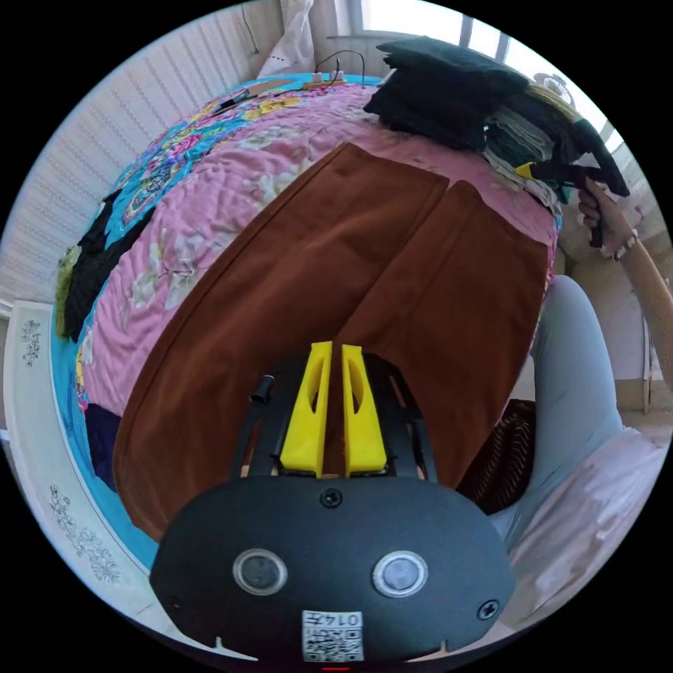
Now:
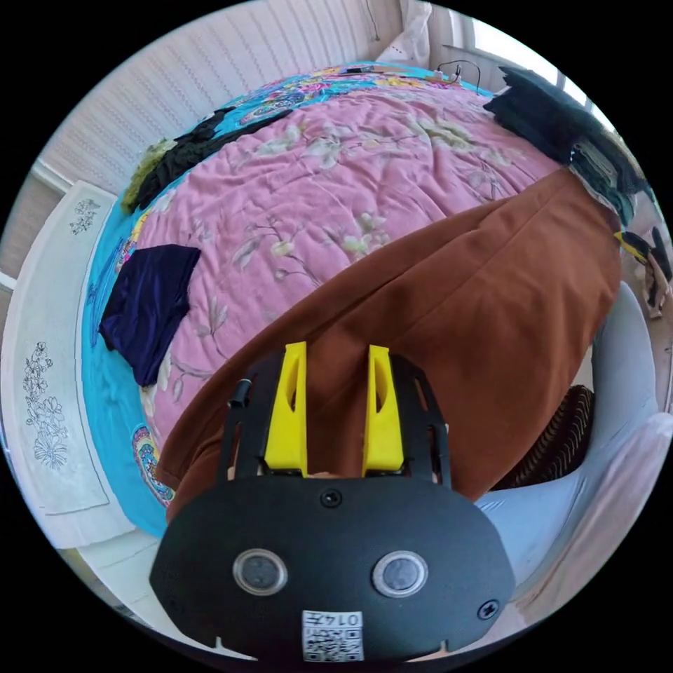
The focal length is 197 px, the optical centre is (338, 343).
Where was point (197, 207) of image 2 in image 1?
[115, 375]
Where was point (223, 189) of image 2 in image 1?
[125, 355]
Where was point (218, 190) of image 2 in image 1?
[121, 355]
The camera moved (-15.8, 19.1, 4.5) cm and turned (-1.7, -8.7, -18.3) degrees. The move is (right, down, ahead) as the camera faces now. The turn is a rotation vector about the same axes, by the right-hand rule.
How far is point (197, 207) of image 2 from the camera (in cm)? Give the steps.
Match in image 1: (115, 375)
Lens distortion: too large to triangulate
Depth by eye ~ 28.6 cm
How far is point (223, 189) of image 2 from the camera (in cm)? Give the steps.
Match in image 1: (125, 355)
Lens distortion: too large to triangulate
Depth by eye ~ 28.3 cm
